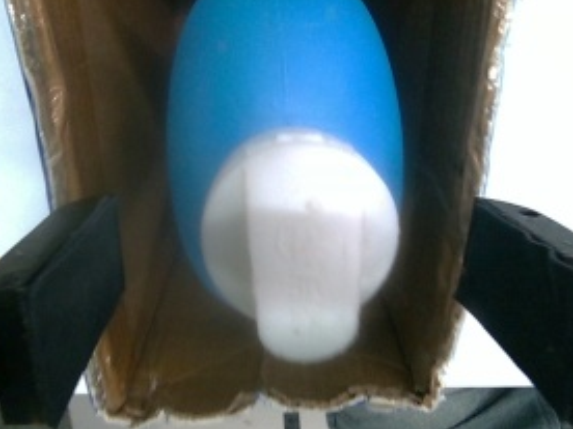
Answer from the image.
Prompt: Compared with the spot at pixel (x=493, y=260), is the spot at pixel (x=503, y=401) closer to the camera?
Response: no

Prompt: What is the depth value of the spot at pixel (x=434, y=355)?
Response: Its depth is about 12.2 centimeters.

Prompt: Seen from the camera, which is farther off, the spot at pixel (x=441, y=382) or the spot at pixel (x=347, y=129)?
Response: Looks like the spot at pixel (x=441, y=382).

